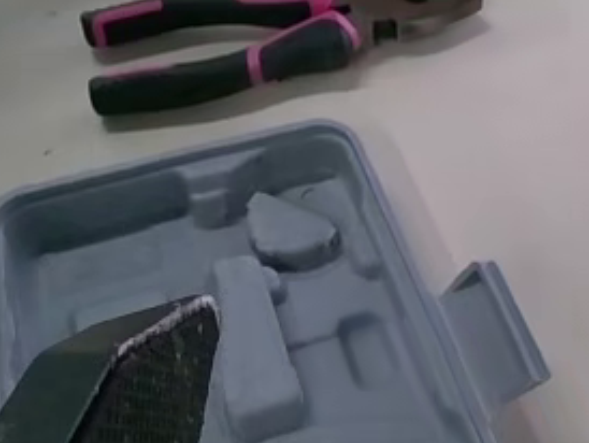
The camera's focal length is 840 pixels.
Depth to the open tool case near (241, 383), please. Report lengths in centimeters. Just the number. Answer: 23.4
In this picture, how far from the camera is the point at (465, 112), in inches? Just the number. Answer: 11.9
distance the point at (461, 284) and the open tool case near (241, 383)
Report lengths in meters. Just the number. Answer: 0.066
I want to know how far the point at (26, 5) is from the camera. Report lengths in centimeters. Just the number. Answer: 36.8
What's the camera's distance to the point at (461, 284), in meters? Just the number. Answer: 0.230
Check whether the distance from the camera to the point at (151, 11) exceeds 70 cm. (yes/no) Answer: No
